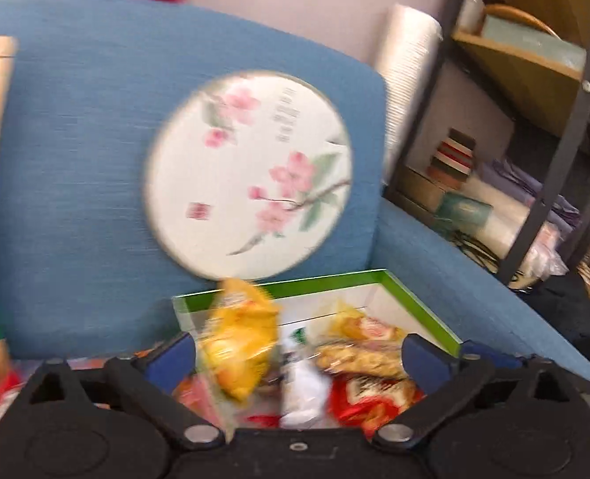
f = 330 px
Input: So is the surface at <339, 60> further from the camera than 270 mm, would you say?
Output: Yes
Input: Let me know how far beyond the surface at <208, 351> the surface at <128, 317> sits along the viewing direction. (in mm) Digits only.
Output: 37
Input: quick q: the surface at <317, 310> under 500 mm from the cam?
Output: Yes
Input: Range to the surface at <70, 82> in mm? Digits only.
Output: 198
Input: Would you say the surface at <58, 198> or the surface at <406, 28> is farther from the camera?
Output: surface at <406, 28>
